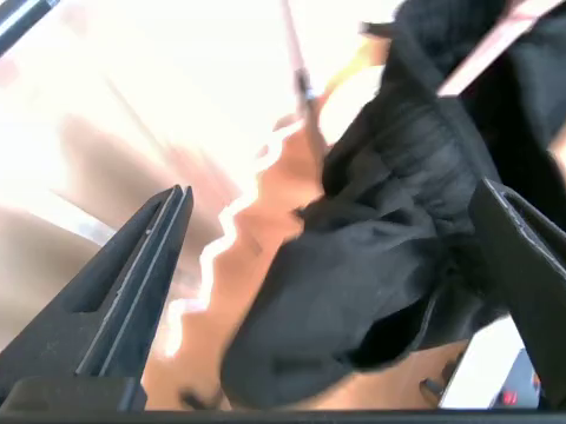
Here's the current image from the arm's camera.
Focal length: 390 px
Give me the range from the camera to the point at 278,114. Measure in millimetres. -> I'd say 1580 mm.
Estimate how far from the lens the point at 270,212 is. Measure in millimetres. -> It's roughly 1564 mm from the lens.
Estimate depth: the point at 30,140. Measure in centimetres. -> About 79.0 cm from the camera.
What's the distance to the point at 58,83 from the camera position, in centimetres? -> 77.7 cm, roughly.
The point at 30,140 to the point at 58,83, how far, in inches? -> Straight line: 5.1 in.
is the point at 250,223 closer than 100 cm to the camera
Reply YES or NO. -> NO
